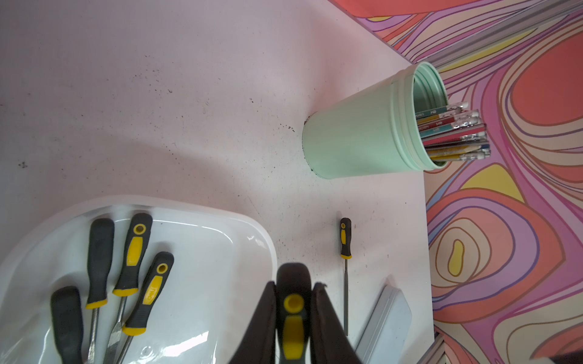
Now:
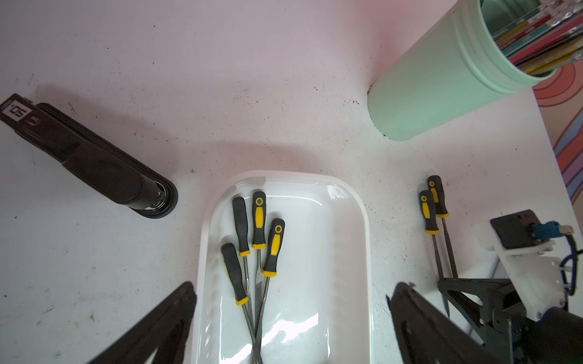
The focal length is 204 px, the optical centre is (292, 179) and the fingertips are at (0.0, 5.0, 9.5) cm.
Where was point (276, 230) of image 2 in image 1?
[159, 270]
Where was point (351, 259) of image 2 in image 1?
[250, 309]
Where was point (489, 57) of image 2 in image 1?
[410, 135]
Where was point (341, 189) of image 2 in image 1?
[255, 231]
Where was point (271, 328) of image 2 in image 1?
out of view
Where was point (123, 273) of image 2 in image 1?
out of view
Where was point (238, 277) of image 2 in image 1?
[75, 342]
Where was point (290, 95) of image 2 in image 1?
[219, 98]
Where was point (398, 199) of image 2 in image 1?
[312, 237]
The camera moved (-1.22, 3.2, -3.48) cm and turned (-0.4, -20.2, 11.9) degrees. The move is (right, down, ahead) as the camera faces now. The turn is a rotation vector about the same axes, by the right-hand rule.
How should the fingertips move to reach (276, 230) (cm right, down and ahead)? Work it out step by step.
Same point in image 1: (159, 270)
Lens distortion: small
Without the rotation = (159, 270) rotated by (0.4, 20.2, -11.9) degrees = (263, 272)
Shift in y = 272 − 230 = 42 px
Pixels from centre = 272 − 179 = 93 px
Depth = (focal length × move down − pixels from centre × move ahead) ÷ shift = (204 × 3.2 − 93 × (-3.48)) ÷ 42 = (652.8 − (-323.64)) ÷ 42 = 976.44 ÷ 42 = 23.2 cm
Right of the camera ≈ -1.8 cm
Down from the camera ≈ 5.5 cm
From the fingertips = (right, down, depth) − fingertips = (-1.8, 5.5, 23.2) − (0.0, 5.0, 9.5) = (-1.8, 0.5, 13.7) cm
Between the fingers? no
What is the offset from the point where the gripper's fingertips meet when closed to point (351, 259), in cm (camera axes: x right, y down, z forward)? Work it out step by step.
Same point in image 1: (250, 309)
Lens distortion: small
Without the rotation = (250, 309) rotated by (0.4, 20.2, -11.9) degrees = (350, 307)
Shift in y = 307 − 259 = 48 px
Pixels from centre = 307 − 179 = 128 px
Depth = (focal length × move down − pixels from centre × move ahead) ÷ shift = (204 × 3.2 − 128 × (-3.48)) ÷ 48 = (652.8 − (-445.44)) ÷ 48 = 1098.24 ÷ 48 = 22.9 cm
Right of the camera ≈ 6.6 cm
Down from the camera ≈ 8.5 cm
From the fingertips = (right, down, depth) − fingertips = (6.6, 8.5, 22.9) − (0.0, 5.0, 9.5) = (6.6, 3.5, 13.4) cm
Between the fingers? no
